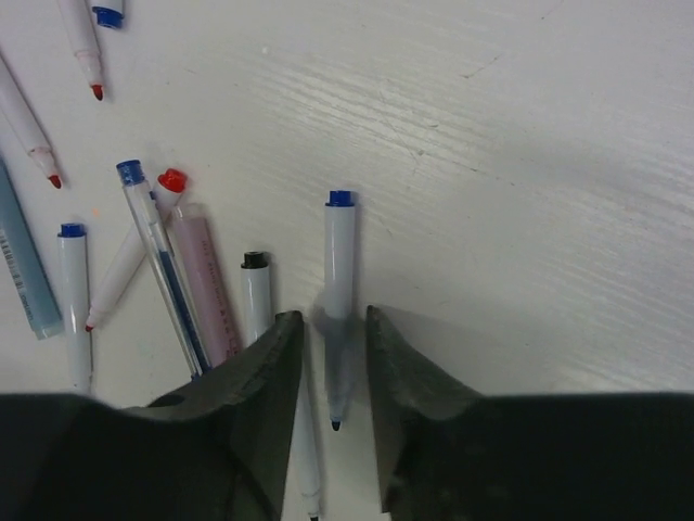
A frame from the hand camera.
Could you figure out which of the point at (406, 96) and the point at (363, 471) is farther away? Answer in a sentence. I'd go with the point at (363, 471).
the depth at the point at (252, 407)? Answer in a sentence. The depth is 74 mm.
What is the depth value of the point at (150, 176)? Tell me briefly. About 167 mm.
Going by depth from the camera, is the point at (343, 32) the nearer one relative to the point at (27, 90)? Yep
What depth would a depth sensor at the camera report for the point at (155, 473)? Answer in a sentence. The camera is 45 mm from the point at (155, 473).
